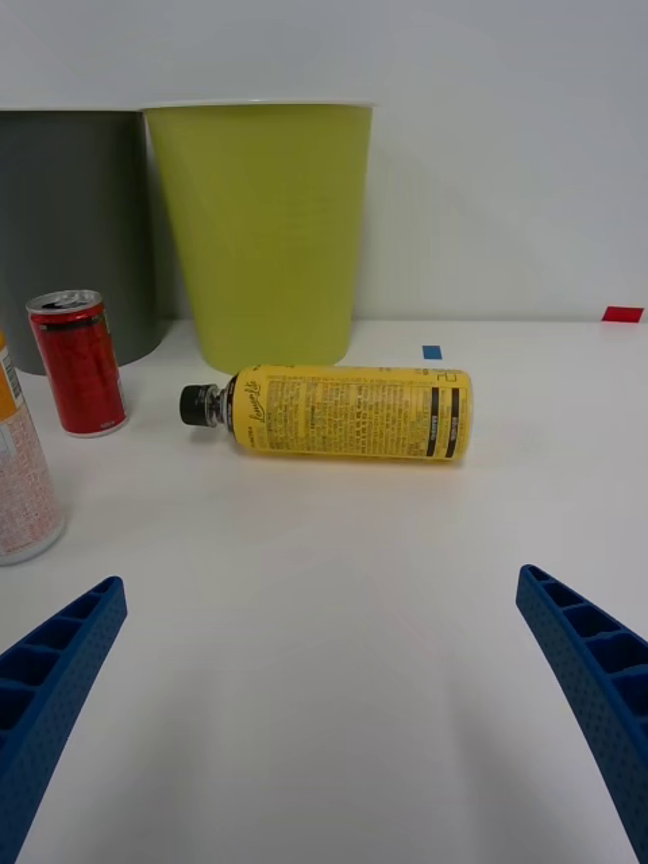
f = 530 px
**To grasp the black cap, what opening width is needed? I need it in centimetres. Leave out the unit.**
2.0

**Measure the width of the yellow-labelled bottle at pixel <384, 412> from the image. I need it in centimetres. Leave out the unit.**
6.2

**What is the true length of the red can, not its size in pixels? I need it in centimetres. Leave out the unit.**
11.3

